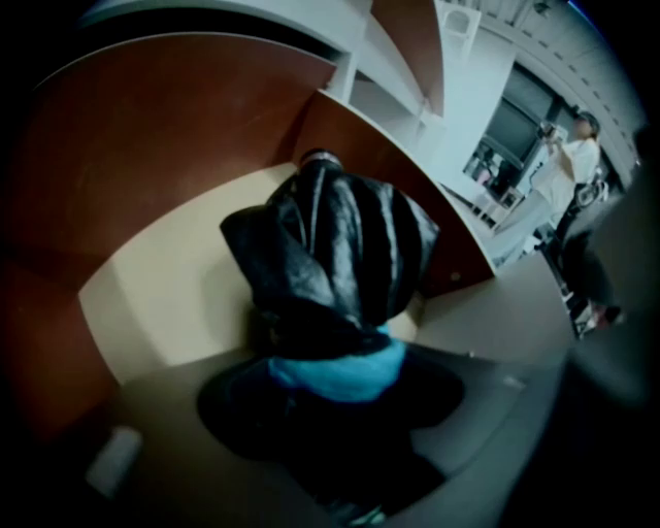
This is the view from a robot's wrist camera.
Question: Tell me the distance from the viewpoint to point (207,184). [mm]
Answer: 113 millimetres.

Question: Tell me how far it is between point (295,168) and point (243,150). [mm]
Answer: 76 millimetres.

Question: Guess how far point (365,172) is from the lens. [mm]
Answer: 142 millimetres.

Question: What's the distance to point (414,333) from the camera position? [mm]
Answer: 160 millimetres.

Question: What is the distance between the camera and point (243,150)? [mm]
Answer: 115 millimetres.

Question: Which of point (191,300) or point (295,168) is the shorter distance from the camera?
Answer: Point (191,300).

Question: So how far away from us is point (347,146) in this picture? [mm]
Answer: 134 millimetres.

